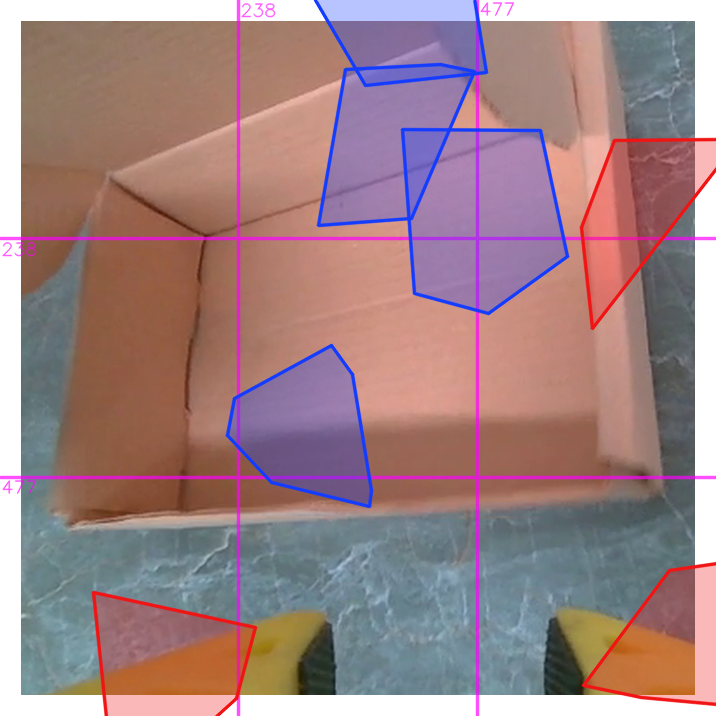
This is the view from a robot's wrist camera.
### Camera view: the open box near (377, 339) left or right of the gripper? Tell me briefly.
Should be left.

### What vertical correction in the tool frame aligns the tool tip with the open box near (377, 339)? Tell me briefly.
Approximately 0.2 cm up.

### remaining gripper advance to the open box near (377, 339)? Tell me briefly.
Close to 10.5 cm.

